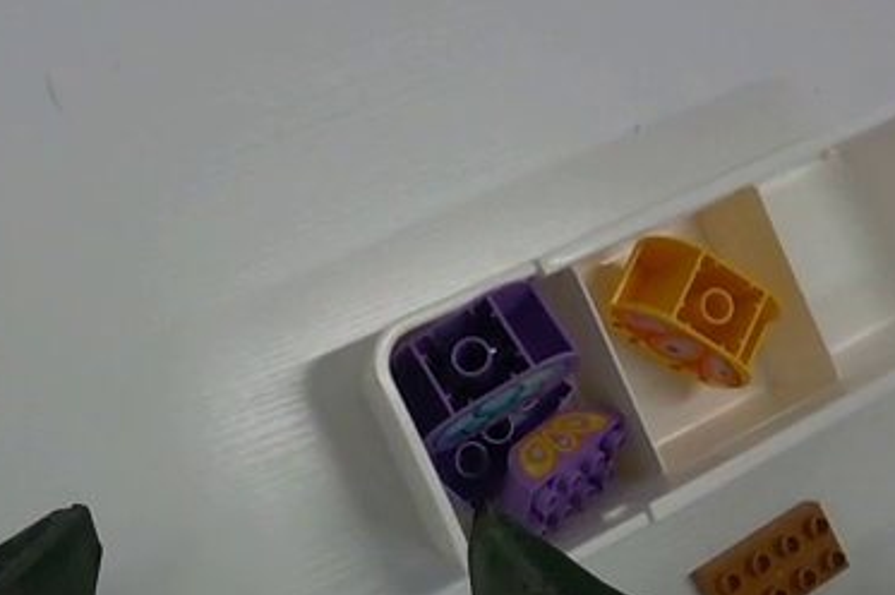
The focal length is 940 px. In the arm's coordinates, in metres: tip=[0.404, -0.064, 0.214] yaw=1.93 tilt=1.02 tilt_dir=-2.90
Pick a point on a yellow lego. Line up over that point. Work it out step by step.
Yellow lego: pixel (687, 305)
Spot straight below the gripper: (202, 537)
Error right in the picture ≈ 0.178 m
Error up in the picture ≈ 0.085 m
Picture right, in the arm's axes = (cos(yaw), sin(yaw)) = (cos(1.93), sin(1.93)) = (-0.352, 0.936)
Picture up, in the arm's axes = (-sin(yaw), cos(yaw)) = (-0.936, -0.352)
Move = error right × picture right + error up × picture up = 0.178 × (-0.352, 0.936) + 0.085 × (-0.936, -0.352) = (-0.142, 0.137) m
New position = tip + move = (0.404, -0.064) + (-0.142, 0.137) = (0.262, 0.073) m
Length of the move = √((-0.142)² + 0.137²) = 0.197 m
Lined up to begin with (within 0.02 m)? 0.197 ≥ 0.02, so no
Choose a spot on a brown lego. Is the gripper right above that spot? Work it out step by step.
Brown lego: pixel (795, 555)
Spot straight below the gripper: (202, 537)
Error right in the picture ≈ 0.245 m
Error up in the picture ≈ -0.010 m
Picture right, in the arm's axes = (cos(yaw), sin(yaw)) = (cos(1.93), sin(1.93)) = (-0.352, 0.936)
Picture up, in the arm's axes = (-sin(yaw), cos(yaw)) = (-0.936, -0.352)
Move = error right × picture right + error up × picture up = 0.245 × (-0.352, 0.936) + (-0.010) × (-0.936, -0.352) = (-0.077, 0.233) m
New position = tip + move = (0.404, -0.064) + (-0.077, 0.233) = (0.327, 0.169) m
Length of the move = √((-0.077)² + 0.233²) = 0.245 m
Lined up (within 0.02 m)? 0.245 ≥ 0.02, so no
